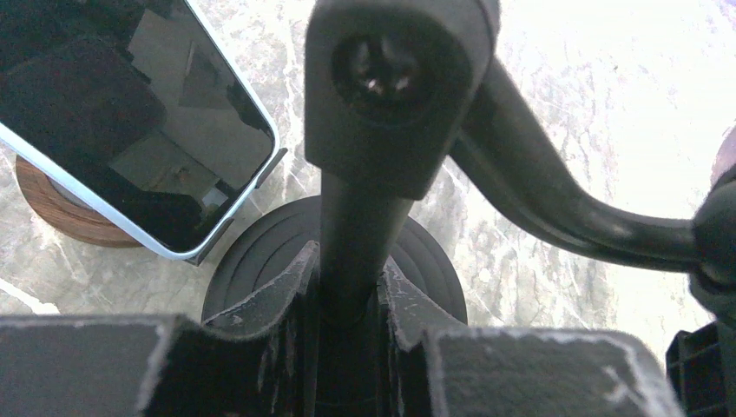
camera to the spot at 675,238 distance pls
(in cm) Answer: 6.9 cm.
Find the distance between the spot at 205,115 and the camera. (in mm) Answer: 147 mm.
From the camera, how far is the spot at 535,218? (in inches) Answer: 2.5 in.
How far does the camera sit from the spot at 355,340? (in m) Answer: 0.137 m.
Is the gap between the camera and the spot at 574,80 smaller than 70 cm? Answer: Yes.
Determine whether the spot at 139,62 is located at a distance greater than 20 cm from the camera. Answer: No.
